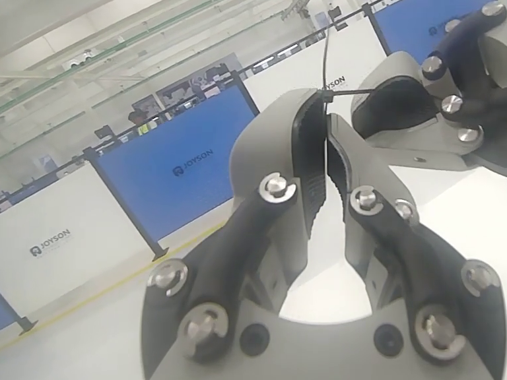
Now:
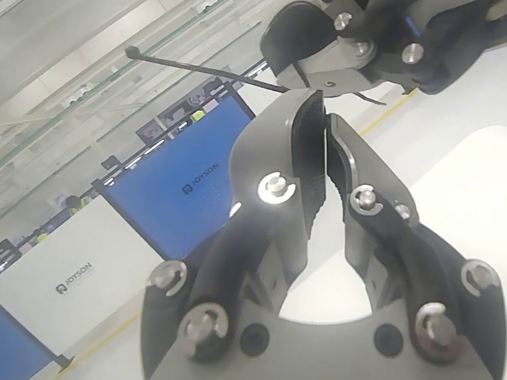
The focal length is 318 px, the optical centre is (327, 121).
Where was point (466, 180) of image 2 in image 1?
[475, 212]
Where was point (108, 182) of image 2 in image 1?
[98, 151]
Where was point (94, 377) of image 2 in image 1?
[55, 345]
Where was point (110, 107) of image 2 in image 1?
[111, 76]
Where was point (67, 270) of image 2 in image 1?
[44, 233]
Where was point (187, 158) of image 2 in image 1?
[182, 139]
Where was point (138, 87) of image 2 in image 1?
[142, 60]
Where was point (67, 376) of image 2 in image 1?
[27, 339]
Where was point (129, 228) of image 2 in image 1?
[112, 201]
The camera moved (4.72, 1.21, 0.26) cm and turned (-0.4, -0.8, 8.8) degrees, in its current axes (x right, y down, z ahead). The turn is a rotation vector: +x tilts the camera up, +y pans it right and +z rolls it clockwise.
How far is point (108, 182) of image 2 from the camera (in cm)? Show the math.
In image 1: (98, 151)
Lens distortion: too large to triangulate
Estimated depth ≈ 282.3 cm
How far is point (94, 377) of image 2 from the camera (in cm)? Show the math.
In image 1: (55, 345)
Lens distortion: too large to triangulate
Estimated depth ≈ 231.7 cm
